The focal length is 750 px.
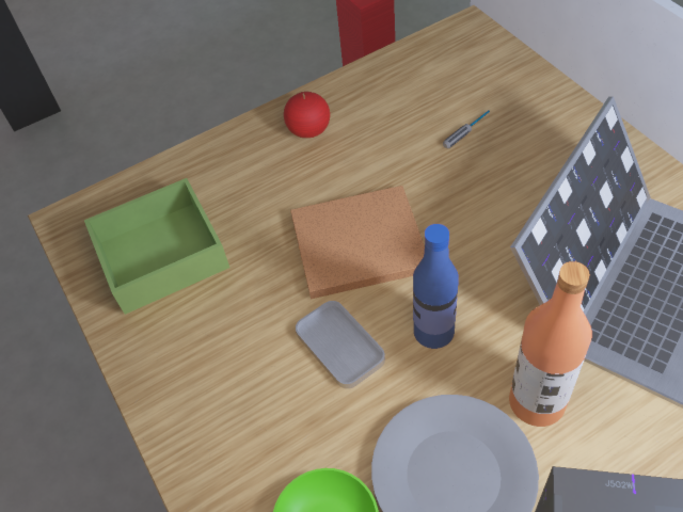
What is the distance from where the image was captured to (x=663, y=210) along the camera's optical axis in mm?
1173

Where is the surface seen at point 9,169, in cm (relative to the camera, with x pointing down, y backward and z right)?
(-29.9, -255.9, -114.1)

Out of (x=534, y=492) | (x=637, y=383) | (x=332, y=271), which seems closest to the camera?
(x=534, y=492)

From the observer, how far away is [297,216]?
1.22m

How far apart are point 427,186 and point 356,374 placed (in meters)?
0.37

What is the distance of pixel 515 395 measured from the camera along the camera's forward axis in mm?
971

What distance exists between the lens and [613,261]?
1119mm

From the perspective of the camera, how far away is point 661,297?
1079mm

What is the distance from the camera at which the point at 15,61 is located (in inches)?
98.14

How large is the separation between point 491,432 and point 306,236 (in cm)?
42.1

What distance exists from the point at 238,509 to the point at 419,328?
342 mm

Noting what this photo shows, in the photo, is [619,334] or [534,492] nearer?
[534,492]

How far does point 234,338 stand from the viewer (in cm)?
111.3

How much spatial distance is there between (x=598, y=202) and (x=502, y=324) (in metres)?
0.23

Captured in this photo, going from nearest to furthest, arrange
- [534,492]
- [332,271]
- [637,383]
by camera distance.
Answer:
[534,492] → [637,383] → [332,271]

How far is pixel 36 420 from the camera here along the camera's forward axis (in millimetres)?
1978

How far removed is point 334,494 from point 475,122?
704mm

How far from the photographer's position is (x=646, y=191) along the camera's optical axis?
1.18m

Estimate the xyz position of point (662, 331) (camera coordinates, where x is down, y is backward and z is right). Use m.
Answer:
(0.106, -1.046, 0.450)

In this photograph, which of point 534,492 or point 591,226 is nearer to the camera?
point 534,492

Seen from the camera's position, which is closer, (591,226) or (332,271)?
(591,226)

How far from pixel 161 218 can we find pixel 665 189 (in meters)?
0.83

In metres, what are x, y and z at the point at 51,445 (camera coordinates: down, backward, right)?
(0.491, -1.932, -0.751)
